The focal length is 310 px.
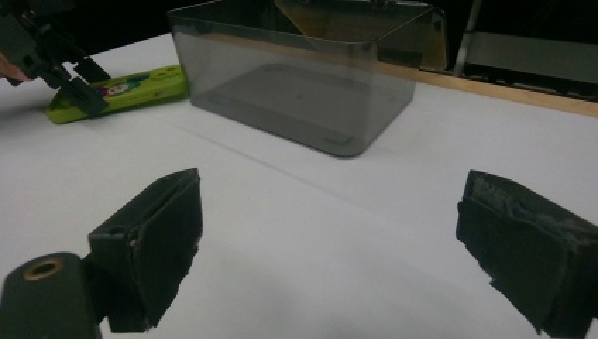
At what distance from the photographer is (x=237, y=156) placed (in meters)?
0.275

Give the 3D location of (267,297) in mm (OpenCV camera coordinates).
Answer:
(-17, 71, 170)

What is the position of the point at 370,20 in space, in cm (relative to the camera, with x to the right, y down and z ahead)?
(8.5, -17.5, 36.0)

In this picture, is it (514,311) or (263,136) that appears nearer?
(514,311)

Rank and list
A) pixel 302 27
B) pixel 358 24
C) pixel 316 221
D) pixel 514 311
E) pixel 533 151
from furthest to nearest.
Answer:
pixel 302 27, pixel 358 24, pixel 533 151, pixel 316 221, pixel 514 311

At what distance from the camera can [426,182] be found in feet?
0.784

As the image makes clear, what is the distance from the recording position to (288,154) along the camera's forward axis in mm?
275

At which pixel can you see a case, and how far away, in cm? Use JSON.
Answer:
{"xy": [133, 88], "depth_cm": 36.3}

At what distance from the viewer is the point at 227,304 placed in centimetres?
16.7

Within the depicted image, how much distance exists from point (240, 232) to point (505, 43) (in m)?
1.628

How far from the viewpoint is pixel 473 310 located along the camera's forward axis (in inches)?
6.32

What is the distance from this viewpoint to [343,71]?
8.69 inches

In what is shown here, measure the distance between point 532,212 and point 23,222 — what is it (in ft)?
0.966

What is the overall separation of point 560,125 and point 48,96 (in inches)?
23.43

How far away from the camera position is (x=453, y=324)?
155 mm

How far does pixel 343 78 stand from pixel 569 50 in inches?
61.68

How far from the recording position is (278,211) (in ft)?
0.723

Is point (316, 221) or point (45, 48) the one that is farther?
point (45, 48)
